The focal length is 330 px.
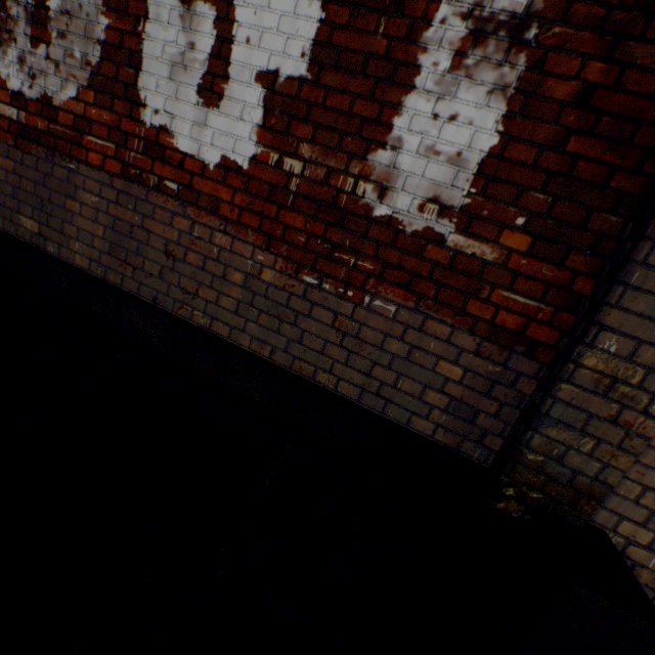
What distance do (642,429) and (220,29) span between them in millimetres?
2928

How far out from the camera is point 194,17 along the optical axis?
6.16ft

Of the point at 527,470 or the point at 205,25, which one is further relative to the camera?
the point at 205,25

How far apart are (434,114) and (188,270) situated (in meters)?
1.70

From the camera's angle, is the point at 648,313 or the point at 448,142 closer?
the point at 648,313

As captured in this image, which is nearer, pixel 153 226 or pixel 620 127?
pixel 620 127

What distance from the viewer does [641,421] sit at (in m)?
1.42

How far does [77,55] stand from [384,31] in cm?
203

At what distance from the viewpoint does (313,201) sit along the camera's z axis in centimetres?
186

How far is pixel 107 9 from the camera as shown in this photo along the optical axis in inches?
80.0

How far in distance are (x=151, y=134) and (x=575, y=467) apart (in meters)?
3.01

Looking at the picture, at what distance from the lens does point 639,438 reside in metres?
1.43

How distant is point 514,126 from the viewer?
1.52 metres

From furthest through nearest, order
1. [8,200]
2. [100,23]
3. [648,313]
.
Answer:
[8,200]
[100,23]
[648,313]

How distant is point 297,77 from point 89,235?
6.00ft

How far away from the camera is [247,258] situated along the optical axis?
2.05 m

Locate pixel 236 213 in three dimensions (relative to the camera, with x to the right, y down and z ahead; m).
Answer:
(-0.56, -0.70, 2.02)

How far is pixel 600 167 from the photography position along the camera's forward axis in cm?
146

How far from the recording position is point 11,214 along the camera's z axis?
2592mm

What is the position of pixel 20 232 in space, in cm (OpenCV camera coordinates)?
(-243, -75, 260)

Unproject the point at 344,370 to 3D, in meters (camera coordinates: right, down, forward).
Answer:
(0.10, 0.26, 1.99)

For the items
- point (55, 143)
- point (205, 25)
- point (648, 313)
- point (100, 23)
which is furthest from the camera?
point (55, 143)

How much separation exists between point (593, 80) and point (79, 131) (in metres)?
2.99
